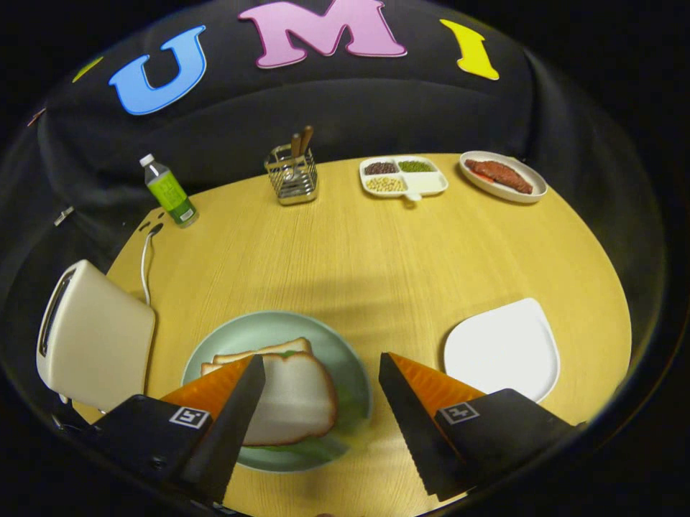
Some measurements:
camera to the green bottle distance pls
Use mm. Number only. 388
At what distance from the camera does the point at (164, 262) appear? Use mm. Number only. 377
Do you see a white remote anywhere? No.
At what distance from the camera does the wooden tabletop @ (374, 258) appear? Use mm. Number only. 311
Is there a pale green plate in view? Yes.
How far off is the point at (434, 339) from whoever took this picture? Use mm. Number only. 219
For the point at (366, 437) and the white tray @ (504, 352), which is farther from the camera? white tray @ (504, 352)
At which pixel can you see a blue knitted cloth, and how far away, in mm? Not in the image.
